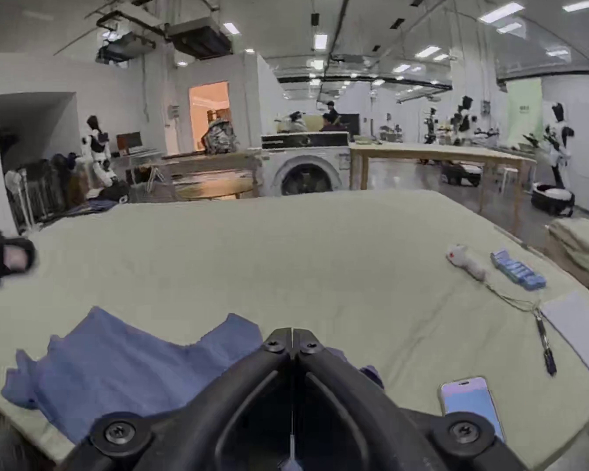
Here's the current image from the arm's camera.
**Which of the two, pixel (338, 304) or pixel (119, 381), is further from the camera? Reply in plain English.**
Between pixel (338, 304) and pixel (119, 381), the object deeper in the scene is pixel (338, 304).

**Which of the two, pixel (274, 37) or pixel (356, 292), is further from the camera? Reply in plain English.**
Between pixel (274, 37) and pixel (356, 292), the object deeper in the scene is pixel (274, 37).

**Which of the two, pixel (458, 169) or pixel (205, 163), is further from the camera? Reply in plain English.**
Between pixel (458, 169) and pixel (205, 163), the object deeper in the scene is pixel (458, 169).

**I'd like the distance from the camera to pixel (117, 296). Answer in cm. Reply in plain English.**
From the look of it, pixel (117, 296) is 46.2 centimeters from the camera.

**Report the point-to-point distance between pixel (458, 169) and pixel (205, 163). Answer in cm. Reply in plain English.**
The straight-line distance between pixel (458, 169) and pixel (205, 163) is 390.6 centimeters.

